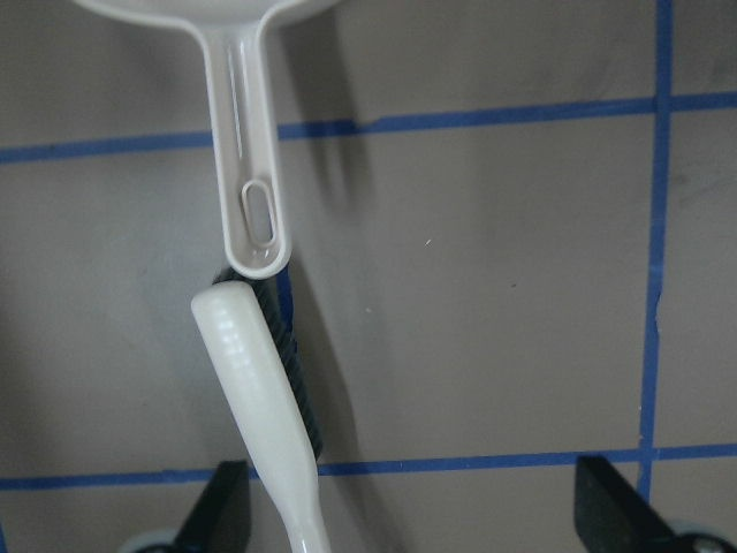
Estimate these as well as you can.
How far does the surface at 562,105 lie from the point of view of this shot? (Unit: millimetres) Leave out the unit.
325
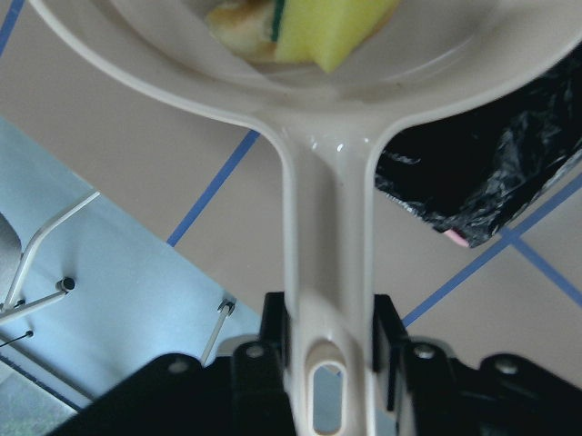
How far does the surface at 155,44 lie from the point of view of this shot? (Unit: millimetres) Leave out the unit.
169
